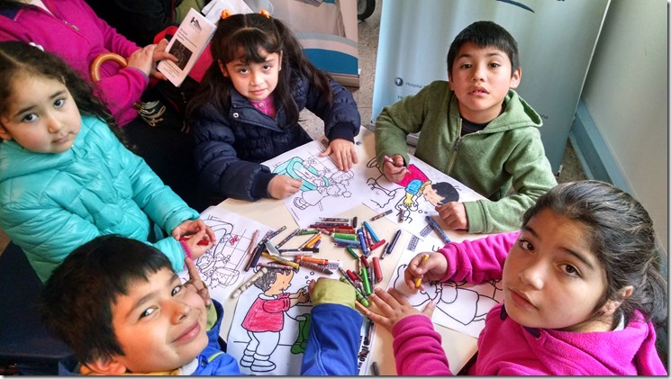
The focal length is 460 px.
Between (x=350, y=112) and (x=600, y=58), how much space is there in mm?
1389

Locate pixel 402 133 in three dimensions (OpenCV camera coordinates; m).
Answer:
(0.21, -0.18, 1.44)

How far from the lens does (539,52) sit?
1905mm

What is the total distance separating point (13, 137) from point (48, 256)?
0.91 feet

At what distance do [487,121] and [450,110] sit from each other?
0.38 ft

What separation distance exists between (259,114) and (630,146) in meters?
1.45

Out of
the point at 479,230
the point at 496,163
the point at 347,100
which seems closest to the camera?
the point at 479,230

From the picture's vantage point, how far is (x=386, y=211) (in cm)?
118

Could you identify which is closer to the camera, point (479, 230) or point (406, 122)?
point (479, 230)

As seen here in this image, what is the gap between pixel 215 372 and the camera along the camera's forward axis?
853mm

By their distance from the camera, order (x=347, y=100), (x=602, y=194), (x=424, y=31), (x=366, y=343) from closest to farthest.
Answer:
(x=602, y=194) → (x=366, y=343) → (x=347, y=100) → (x=424, y=31)

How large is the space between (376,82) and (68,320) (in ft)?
5.91

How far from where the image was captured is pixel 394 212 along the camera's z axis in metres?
1.18

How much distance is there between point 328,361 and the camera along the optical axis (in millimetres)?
845

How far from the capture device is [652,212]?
159cm

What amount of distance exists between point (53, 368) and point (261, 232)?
0.54 metres

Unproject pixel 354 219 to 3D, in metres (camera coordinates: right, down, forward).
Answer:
(0.05, 0.08, 1.16)

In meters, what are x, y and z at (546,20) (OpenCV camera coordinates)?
(0.84, -0.67, 1.82)

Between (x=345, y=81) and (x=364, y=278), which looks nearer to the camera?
(x=364, y=278)

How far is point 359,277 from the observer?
1.03 metres

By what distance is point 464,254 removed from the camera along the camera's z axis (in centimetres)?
100

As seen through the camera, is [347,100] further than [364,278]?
Yes

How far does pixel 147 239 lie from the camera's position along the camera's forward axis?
129cm
